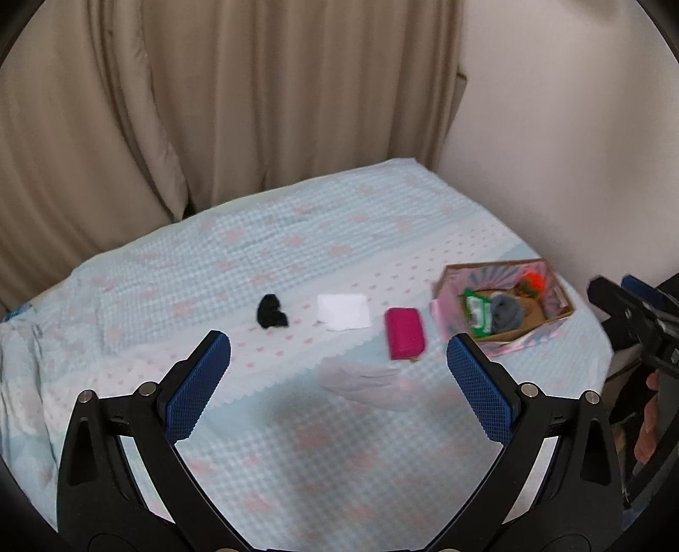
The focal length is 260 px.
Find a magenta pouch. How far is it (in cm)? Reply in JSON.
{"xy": [404, 333], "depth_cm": 48.6}
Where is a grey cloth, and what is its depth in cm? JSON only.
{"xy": [506, 313], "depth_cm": 47.2}
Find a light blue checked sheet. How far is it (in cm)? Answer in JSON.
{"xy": [297, 238], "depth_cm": 66.5}
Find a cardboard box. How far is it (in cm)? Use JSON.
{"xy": [449, 294], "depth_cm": 48.7}
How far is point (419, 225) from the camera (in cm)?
72.7
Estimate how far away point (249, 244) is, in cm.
63.9
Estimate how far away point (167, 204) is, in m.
0.629
